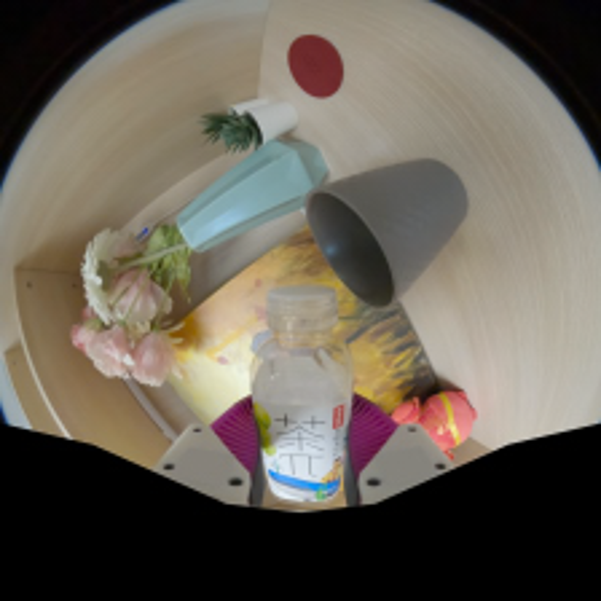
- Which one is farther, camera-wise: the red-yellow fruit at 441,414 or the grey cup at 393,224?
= red-yellow fruit
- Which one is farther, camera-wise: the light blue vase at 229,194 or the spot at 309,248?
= spot at 309,248
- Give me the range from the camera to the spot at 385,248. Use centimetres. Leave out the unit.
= 9.9
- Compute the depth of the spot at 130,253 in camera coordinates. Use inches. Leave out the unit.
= 10.4
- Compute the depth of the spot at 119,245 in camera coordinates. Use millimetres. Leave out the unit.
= 239
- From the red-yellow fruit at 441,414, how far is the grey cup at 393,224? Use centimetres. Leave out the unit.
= 31.7
